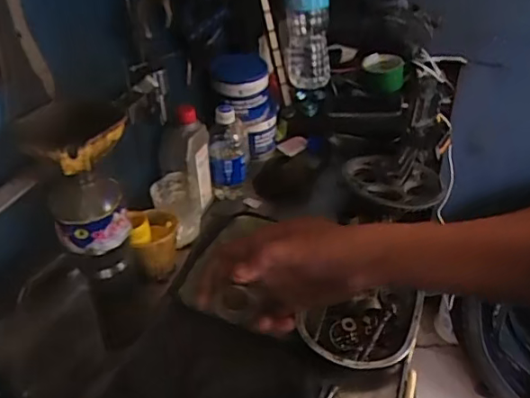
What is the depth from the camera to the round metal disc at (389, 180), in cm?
92.9
